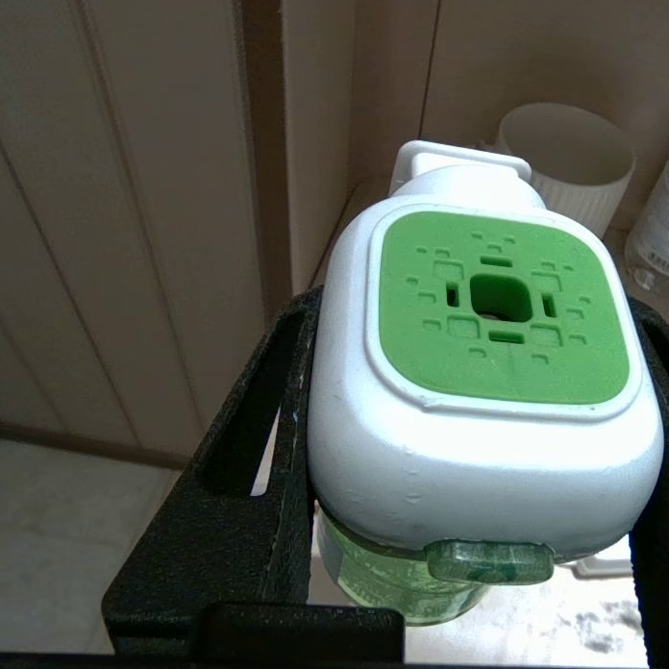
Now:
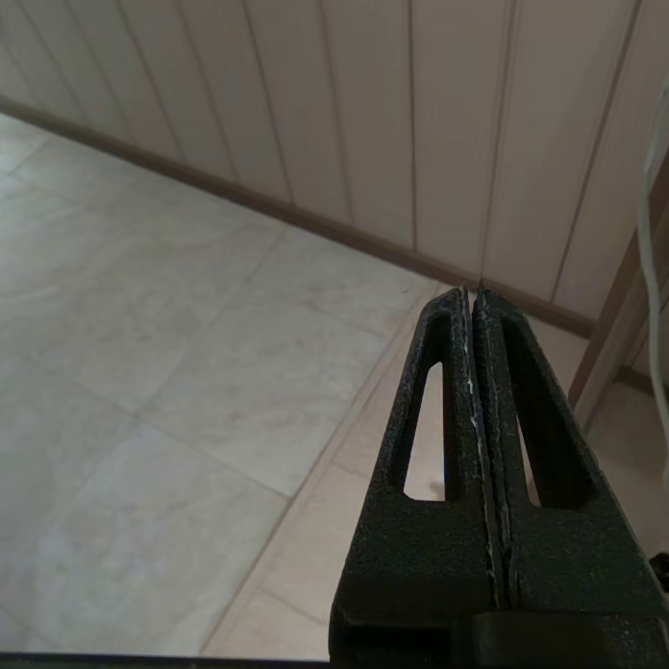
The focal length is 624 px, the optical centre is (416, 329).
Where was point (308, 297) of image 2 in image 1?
[28, 521]
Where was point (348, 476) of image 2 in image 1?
out of view
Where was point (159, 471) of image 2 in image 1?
out of view
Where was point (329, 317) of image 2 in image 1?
[55, 539]
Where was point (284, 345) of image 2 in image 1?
[8, 585]
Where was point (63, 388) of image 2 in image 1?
out of view
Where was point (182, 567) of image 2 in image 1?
out of view
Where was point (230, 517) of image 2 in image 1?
out of view
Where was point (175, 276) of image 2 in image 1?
out of view
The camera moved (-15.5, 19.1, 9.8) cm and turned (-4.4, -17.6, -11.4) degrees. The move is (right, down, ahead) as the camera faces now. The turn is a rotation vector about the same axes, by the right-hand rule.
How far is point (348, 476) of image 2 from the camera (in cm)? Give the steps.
Match in image 1: out of view, so can't triangulate
Depth: about 91.4 cm
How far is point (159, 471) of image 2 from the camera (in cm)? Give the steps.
Match in image 1: out of view, so can't triangulate
Depth: about 93.0 cm
